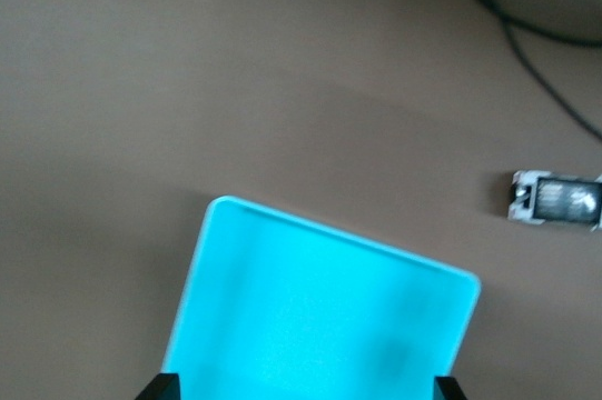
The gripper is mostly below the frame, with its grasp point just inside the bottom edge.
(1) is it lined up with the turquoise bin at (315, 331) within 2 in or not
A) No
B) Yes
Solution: A
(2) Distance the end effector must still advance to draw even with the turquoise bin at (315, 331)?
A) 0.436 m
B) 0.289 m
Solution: B
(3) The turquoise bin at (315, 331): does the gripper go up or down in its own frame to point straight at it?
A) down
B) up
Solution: A
